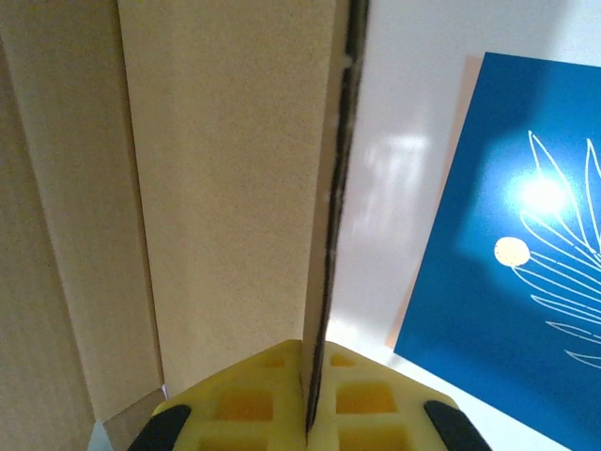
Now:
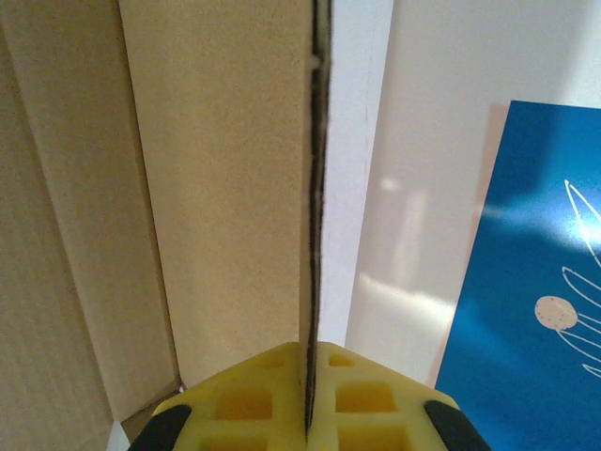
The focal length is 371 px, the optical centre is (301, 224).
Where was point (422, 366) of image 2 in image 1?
[391, 304]
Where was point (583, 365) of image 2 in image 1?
[531, 296]
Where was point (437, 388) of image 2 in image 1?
[404, 322]
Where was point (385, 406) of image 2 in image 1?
on the gripper
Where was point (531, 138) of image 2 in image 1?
[502, 89]
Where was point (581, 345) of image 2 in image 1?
[531, 278]
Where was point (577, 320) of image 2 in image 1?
[530, 257]
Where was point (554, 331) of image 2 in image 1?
[509, 267]
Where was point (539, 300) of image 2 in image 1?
[498, 241]
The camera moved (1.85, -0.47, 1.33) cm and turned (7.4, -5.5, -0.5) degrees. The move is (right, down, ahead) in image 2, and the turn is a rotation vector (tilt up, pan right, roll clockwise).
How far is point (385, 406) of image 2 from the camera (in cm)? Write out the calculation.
Match in image 1: it moves with the camera, so can't triangulate
Depth ~ 6.7 cm
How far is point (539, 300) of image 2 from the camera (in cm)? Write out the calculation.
Match in image 1: (498, 241)
Lens distortion: small
With the camera's turn undone = (498, 241) rotated by (-7.4, 5.5, 0.5) degrees = (549, 294)
Parallax in x = 549 - 539 = 10 px
Pixels from centre = 549 - 301 = 248 px
Depth = (focal length * move right - pixels from centre * move ahead) / parallax = (371 * 1.85 - 248 * 1.33) / 10 = (686.35 - 329.84) / 10 = 356.51 / 10 = 35.7 cm
